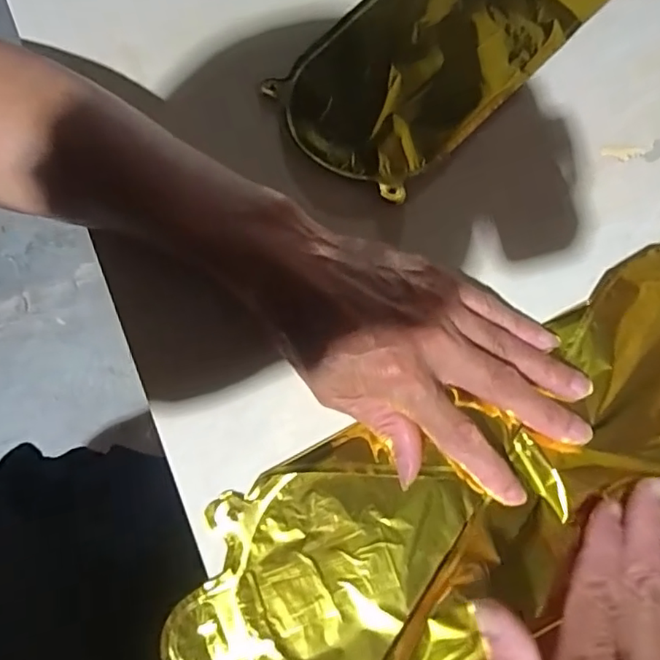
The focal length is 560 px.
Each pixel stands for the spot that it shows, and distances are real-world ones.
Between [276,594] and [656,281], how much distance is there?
0.262m

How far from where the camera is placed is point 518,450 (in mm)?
294

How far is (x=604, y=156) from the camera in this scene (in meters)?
0.331

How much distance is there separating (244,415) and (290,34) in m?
0.253

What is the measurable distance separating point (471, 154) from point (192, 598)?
0.950ft

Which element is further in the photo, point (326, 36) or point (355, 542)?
point (326, 36)

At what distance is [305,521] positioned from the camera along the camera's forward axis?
0.969 feet

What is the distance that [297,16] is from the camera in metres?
0.376

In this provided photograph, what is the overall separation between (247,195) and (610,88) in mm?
242

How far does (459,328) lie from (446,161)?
0.382 ft

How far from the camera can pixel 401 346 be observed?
0.269 metres

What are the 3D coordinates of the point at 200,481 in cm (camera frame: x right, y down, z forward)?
(-6.7, 7.9, 30.8)

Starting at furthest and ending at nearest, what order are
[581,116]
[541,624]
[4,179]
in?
[581,116]
[4,179]
[541,624]

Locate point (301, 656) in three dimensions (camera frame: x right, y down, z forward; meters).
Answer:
(-0.012, 0.155, 0.280)

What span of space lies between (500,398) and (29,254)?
4.215 ft

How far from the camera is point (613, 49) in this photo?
346 mm

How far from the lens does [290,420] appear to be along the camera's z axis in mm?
313

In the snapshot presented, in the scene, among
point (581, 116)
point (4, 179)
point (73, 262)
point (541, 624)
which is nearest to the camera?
point (541, 624)

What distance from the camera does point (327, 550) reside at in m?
0.291

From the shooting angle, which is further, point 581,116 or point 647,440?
point 581,116

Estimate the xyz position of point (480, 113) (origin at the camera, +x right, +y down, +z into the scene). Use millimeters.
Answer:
(97, -139, 344)

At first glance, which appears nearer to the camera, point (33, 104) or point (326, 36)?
point (33, 104)

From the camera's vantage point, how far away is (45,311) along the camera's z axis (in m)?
1.249
